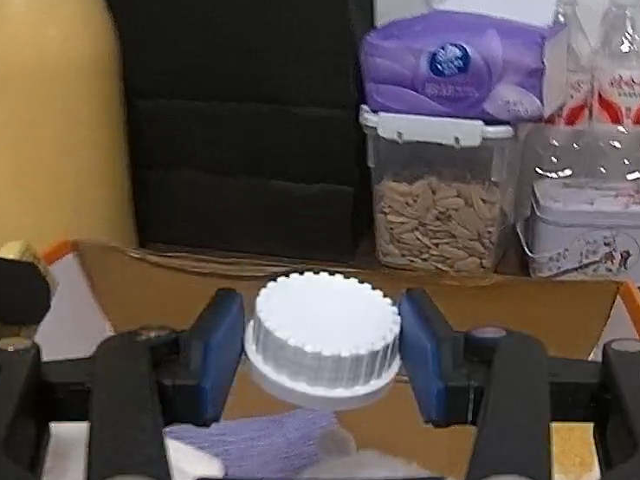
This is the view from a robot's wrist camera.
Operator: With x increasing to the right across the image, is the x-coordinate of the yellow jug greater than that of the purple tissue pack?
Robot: no
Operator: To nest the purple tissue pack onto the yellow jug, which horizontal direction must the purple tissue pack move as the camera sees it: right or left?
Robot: left
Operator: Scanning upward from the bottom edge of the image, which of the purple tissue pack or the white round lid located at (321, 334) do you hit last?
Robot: the purple tissue pack
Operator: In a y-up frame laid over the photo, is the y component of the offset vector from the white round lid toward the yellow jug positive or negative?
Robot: positive
